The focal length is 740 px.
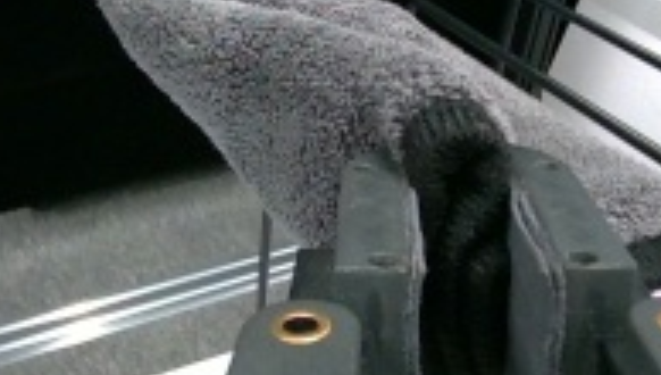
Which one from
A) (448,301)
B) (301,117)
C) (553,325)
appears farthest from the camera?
(301,117)

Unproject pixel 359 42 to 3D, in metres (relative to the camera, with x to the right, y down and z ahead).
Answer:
(0.005, -0.026, 0.131)

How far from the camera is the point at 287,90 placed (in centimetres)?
13.5

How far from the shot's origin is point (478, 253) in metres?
0.096

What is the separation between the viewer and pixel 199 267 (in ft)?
4.744

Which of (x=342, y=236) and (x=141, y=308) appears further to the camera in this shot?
(x=141, y=308)

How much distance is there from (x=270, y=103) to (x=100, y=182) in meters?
1.321

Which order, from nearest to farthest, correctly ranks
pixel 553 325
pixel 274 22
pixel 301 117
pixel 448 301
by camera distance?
pixel 553 325
pixel 448 301
pixel 301 117
pixel 274 22

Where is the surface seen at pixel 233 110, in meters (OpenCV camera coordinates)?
(-0.019, -0.016, 0.151)

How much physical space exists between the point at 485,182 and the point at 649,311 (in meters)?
0.035

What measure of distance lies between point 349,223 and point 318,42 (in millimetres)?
59

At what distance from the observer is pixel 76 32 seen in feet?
3.918

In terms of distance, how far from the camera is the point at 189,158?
1.463m

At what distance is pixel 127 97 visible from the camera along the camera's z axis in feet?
4.285

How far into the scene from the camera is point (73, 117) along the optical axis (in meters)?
1.285

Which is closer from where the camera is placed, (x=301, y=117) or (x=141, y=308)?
(x=301, y=117)

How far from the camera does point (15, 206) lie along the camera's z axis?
1340 millimetres

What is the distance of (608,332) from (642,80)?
161.1cm

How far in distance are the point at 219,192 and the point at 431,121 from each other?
5.055 feet

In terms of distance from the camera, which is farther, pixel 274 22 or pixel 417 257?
pixel 274 22

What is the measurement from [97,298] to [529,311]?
1.365m

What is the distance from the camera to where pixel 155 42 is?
0.568ft

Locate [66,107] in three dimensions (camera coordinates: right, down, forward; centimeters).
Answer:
(-43.8, -13.5, 126.6)
